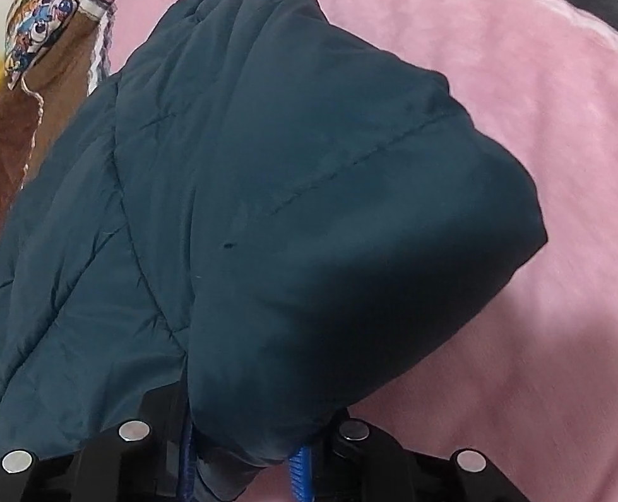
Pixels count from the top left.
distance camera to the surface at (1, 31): 91.9 cm
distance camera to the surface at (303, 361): 6.6 cm
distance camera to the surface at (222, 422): 7.4 cm
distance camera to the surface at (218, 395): 7.3 cm
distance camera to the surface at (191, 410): 7.9 cm
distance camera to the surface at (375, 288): 6.3 cm
